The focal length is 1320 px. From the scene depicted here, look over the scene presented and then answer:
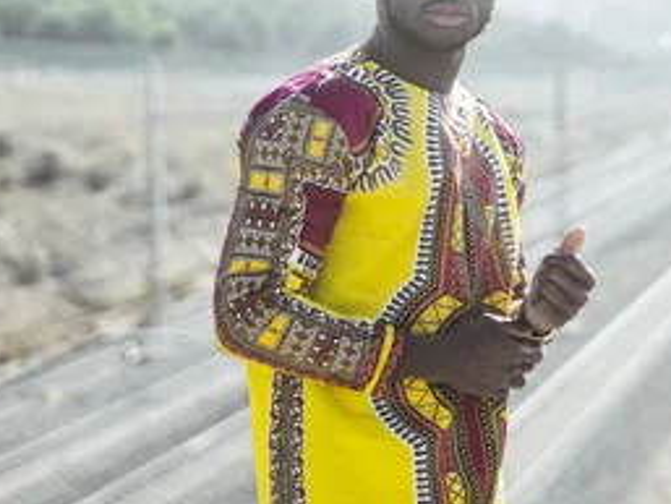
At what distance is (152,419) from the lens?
13.5 metres

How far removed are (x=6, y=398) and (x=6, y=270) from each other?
7.17m

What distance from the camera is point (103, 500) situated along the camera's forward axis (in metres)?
11.1

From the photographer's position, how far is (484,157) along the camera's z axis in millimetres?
2252

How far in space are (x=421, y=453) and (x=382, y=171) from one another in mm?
464

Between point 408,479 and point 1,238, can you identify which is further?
point 1,238

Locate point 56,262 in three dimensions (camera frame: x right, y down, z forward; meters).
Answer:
(-4.93, 0.16, 23.96)

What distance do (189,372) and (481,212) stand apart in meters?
13.2

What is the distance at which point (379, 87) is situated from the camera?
2.12 m

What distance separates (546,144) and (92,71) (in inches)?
492

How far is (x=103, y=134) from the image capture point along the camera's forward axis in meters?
30.7

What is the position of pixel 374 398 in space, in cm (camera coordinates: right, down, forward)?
(6, 23, 212)

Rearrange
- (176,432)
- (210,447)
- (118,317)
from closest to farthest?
(210,447)
(176,432)
(118,317)

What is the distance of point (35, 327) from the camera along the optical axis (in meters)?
20.1

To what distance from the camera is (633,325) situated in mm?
18377

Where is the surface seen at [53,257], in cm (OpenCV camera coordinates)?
(-501, 7, 2412)

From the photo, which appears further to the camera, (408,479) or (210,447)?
(210,447)

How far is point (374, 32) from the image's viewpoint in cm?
223

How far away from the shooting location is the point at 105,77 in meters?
35.9

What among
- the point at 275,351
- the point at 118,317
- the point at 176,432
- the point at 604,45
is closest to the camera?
the point at 275,351

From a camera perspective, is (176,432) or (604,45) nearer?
(176,432)

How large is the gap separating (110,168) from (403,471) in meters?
27.3

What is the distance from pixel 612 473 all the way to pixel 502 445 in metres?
11.8
